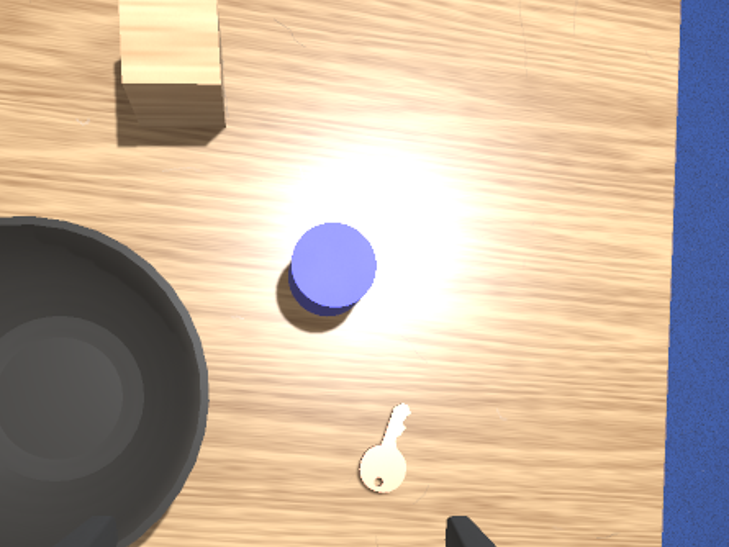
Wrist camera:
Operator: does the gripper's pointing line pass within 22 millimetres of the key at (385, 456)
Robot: no
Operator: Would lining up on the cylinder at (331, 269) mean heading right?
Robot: yes
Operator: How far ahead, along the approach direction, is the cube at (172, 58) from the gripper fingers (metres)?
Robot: 0.132 metres
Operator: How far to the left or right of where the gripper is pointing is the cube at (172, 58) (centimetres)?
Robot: left: 4.7 centimetres
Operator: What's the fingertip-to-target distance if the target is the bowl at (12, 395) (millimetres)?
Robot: 158 millimetres
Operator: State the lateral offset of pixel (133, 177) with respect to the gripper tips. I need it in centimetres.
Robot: left: 7.3 centimetres
